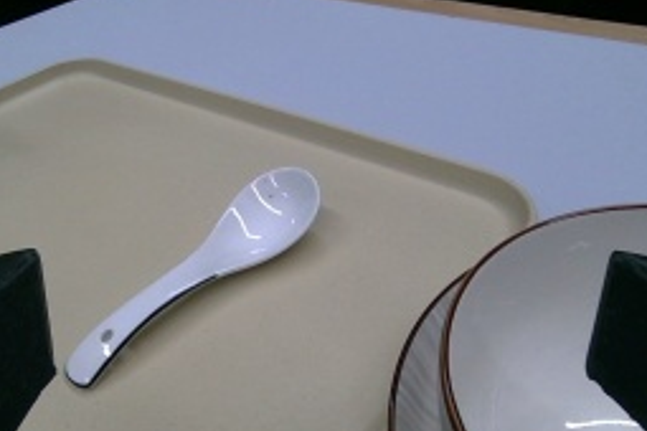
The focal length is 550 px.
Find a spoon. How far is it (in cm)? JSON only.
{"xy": [206, 257], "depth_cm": 25.0}
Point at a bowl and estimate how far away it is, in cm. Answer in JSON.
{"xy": [544, 371], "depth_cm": 13.8}
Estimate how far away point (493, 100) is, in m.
0.347
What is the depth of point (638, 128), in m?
0.309
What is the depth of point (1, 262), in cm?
8.1
